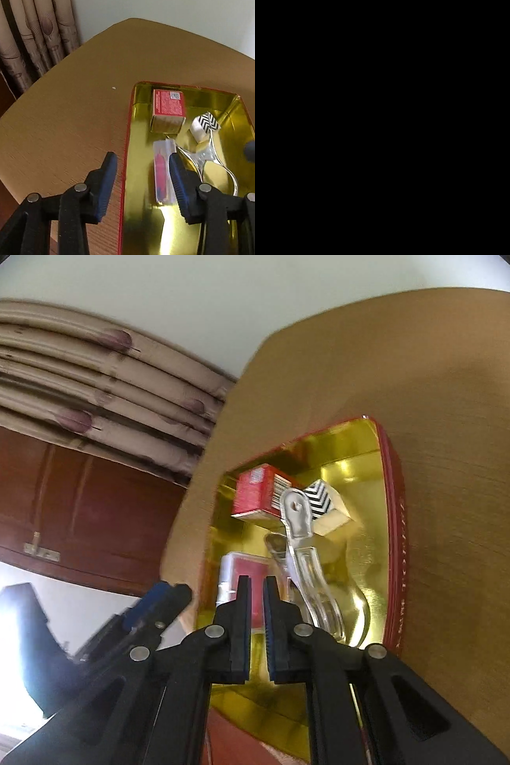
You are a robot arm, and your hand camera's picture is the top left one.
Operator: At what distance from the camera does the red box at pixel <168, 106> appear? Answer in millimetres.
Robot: Its depth is about 214 mm.
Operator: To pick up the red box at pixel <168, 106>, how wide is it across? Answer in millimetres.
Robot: About 42 mm across.
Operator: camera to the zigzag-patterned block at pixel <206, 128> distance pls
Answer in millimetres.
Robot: I'd estimate 216 mm.
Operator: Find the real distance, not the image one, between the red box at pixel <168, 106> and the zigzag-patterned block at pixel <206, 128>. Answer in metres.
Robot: 0.063 m or so.
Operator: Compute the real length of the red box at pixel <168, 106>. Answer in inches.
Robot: About 2.5 in, I think.
